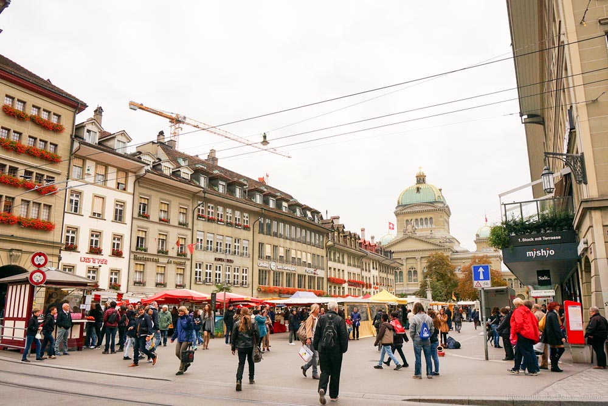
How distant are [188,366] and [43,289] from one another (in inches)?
759

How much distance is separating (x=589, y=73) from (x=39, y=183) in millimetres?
28019

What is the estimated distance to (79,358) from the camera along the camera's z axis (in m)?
16.9

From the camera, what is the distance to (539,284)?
23109 mm

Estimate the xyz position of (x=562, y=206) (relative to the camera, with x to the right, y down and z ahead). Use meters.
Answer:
(10.78, 0.16, 21.20)

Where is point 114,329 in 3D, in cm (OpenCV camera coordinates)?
(-712, 474, 1912)

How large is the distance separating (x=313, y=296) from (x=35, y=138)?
20.1m

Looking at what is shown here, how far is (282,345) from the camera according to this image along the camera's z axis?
82.0 feet

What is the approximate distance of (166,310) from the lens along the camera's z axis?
2178cm

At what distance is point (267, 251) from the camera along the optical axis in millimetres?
50938

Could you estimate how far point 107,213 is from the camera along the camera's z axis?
34.5 meters

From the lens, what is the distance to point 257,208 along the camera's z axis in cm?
4897

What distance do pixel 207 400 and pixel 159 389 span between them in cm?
190

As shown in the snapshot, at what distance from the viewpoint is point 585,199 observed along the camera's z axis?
14906mm

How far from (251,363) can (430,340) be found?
4.66 metres

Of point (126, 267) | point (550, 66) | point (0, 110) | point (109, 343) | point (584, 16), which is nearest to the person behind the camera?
point (584, 16)

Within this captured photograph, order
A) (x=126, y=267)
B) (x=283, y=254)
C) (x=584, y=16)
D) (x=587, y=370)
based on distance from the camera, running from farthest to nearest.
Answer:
(x=283, y=254), (x=126, y=267), (x=584, y=16), (x=587, y=370)

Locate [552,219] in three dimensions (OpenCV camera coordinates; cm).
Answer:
(919, 62, 1880)

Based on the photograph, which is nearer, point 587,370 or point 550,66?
point 587,370

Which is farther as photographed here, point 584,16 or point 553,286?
point 553,286

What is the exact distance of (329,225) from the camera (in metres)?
67.3

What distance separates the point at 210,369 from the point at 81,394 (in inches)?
187

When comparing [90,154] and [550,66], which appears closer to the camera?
[550,66]
